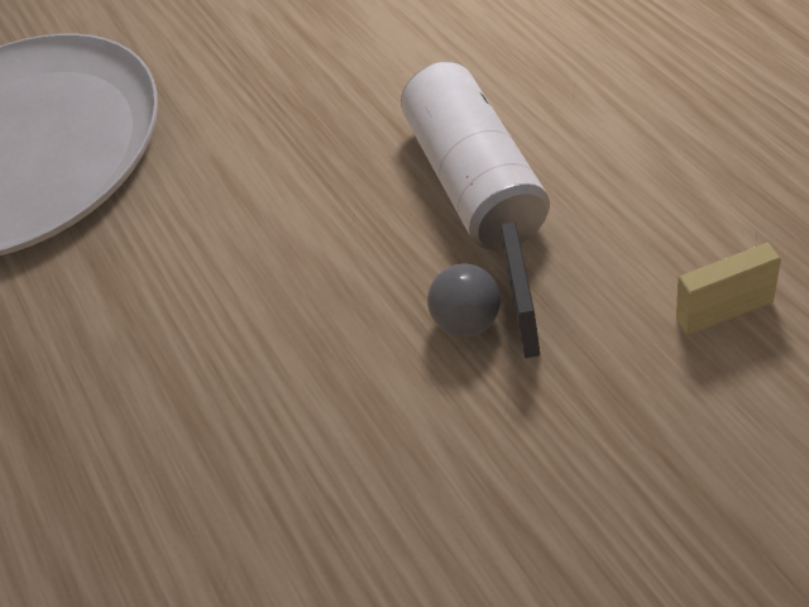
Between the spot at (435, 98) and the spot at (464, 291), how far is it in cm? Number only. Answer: 15.1
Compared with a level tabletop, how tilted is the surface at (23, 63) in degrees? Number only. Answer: 25
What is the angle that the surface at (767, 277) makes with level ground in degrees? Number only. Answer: 90
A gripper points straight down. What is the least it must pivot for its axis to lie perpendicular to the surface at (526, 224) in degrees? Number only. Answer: 90
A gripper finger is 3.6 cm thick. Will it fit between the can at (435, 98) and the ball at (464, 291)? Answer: No
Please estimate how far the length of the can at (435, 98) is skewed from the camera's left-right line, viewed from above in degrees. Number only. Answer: 70
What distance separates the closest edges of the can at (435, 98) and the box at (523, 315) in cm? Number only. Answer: 1.3
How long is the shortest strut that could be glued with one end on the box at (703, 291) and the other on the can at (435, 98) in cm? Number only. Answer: 9.9
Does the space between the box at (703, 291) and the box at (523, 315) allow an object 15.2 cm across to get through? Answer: No
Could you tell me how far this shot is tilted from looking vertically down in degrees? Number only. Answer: 38
